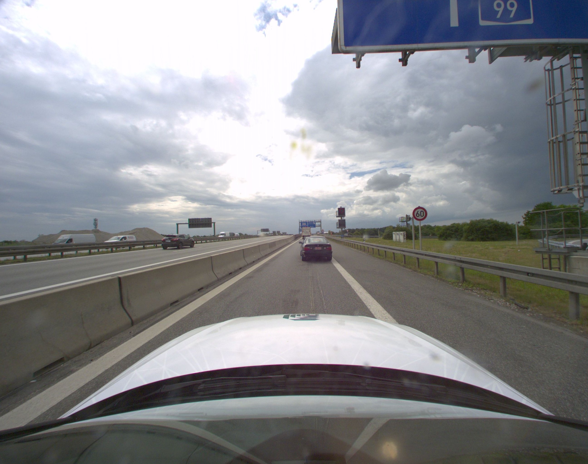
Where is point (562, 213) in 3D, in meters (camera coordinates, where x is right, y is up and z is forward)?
(7.91, 0.50, 6.59)

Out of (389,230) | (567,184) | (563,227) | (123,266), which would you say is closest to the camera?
(567,184)

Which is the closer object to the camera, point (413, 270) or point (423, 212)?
point (413, 270)

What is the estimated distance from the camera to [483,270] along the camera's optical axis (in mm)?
5531

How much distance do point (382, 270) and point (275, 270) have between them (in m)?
4.32

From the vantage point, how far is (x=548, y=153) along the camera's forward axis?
627 cm

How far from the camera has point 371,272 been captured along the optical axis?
27.3 ft

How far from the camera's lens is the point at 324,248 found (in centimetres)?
1114

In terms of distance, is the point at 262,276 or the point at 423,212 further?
the point at 423,212

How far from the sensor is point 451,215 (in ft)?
35.9

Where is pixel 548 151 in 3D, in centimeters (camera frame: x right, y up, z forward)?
(711, 224, 625)

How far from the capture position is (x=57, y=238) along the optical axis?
7767 centimetres

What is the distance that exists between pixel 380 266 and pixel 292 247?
590 inches

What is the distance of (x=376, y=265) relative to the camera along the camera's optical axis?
32.4ft

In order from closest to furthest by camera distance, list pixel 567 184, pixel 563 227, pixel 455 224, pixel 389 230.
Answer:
pixel 567 184, pixel 563 227, pixel 455 224, pixel 389 230

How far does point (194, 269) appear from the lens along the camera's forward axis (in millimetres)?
6042

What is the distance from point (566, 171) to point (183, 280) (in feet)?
36.1

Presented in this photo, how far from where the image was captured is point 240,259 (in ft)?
33.2

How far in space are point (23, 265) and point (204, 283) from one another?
12.8 meters

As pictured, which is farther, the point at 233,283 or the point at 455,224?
the point at 455,224

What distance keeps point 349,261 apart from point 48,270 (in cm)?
1419

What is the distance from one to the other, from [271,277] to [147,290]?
3.88 meters

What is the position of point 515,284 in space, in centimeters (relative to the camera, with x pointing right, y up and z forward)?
(592, -144, 598)
